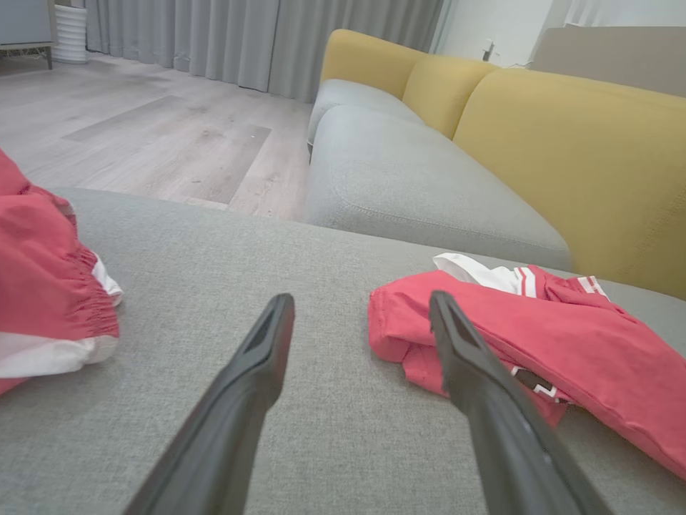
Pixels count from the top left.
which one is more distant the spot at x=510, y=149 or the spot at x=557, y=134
spot at x=510, y=149
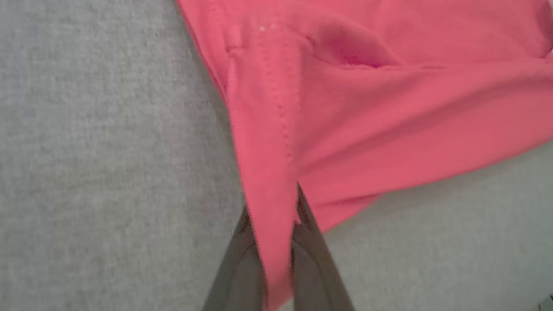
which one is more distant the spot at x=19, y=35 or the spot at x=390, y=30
spot at x=390, y=30
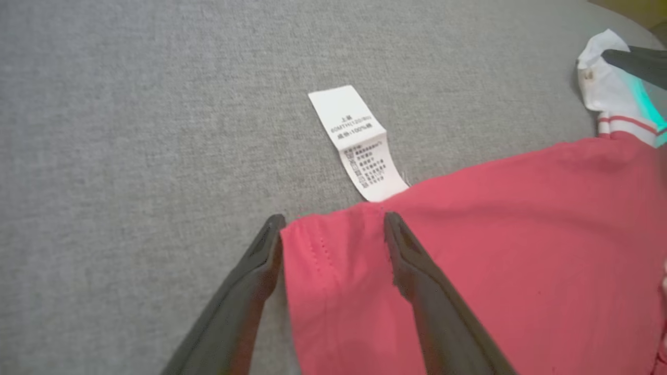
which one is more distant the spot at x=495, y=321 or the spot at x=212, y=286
spot at x=495, y=321
